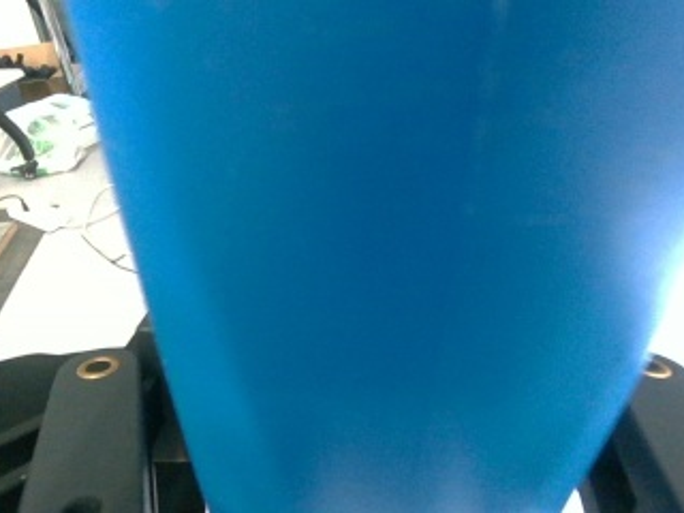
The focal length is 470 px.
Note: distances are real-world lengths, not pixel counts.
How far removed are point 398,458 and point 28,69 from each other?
124.15 inches

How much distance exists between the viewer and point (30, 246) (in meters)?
1.49

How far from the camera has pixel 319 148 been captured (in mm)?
42

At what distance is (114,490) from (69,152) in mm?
2467

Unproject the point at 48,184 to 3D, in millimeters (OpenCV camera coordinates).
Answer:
(-1256, -307, 1871)

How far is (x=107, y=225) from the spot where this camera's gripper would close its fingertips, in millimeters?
1717

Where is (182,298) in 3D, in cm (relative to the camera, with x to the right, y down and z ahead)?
(-1.8, 0.5, 5.1)

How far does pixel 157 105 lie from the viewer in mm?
40

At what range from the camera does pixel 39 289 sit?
131.1cm

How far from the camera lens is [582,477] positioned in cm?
7.5

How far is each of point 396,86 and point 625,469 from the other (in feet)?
0.21

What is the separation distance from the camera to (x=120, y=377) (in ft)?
0.23

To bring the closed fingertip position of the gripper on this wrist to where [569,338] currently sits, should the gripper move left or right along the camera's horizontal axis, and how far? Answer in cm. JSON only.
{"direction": "right", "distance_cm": 2.7}

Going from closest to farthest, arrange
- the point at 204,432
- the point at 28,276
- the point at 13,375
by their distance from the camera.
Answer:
the point at 204,432
the point at 13,375
the point at 28,276

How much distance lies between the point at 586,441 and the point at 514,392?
0.02 m

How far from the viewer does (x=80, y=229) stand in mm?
1584

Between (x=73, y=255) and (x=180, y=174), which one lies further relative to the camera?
(x=73, y=255)

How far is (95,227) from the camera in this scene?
1.59 meters

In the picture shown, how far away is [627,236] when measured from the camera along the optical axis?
0.05 m

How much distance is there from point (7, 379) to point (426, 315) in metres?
0.36

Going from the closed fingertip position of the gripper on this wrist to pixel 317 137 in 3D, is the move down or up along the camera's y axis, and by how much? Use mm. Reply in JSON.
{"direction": "up", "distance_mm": 19}

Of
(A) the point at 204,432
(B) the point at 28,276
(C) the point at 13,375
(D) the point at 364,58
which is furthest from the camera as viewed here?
(B) the point at 28,276

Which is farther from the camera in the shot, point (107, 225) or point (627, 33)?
point (107, 225)

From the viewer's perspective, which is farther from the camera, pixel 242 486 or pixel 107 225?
pixel 107 225

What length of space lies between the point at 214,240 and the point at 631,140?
0.131ft

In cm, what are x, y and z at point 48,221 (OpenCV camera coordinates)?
(-109.3, -13.2, 162.9)

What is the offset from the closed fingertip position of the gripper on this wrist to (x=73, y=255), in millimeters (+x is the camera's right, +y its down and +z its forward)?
(-884, -12, 1341)
